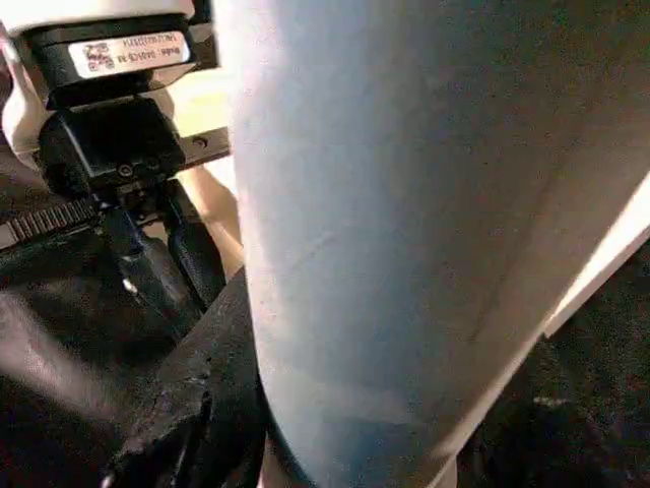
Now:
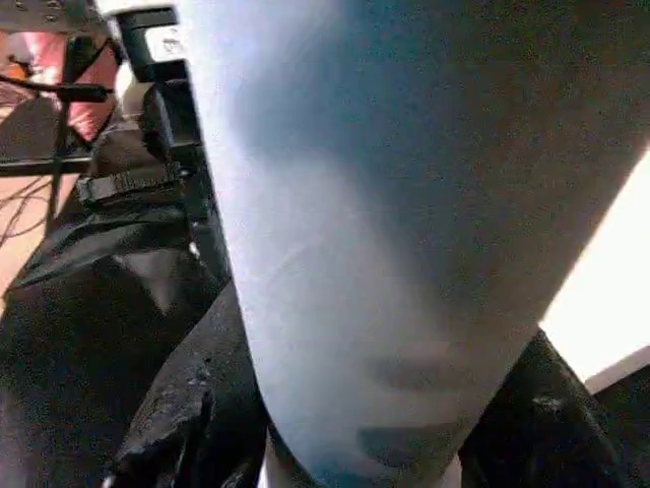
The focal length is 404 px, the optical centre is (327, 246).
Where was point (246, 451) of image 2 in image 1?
on the gripper
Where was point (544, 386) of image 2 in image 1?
on the gripper
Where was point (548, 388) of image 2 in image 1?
on the gripper
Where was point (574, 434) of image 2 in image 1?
on the gripper
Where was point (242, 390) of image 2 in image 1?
on the gripper
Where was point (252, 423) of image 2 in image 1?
on the gripper
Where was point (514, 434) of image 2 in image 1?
on the gripper
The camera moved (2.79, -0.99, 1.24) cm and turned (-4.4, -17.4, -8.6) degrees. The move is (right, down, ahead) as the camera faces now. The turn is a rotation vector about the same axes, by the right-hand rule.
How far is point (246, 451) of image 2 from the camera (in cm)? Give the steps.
In image 1: it moves with the camera, so can't triangulate
Depth by eye ≈ 6.7 cm
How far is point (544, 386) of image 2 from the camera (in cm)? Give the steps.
In image 1: it moves with the camera, so can't triangulate
Depth by eye ≈ 6.6 cm
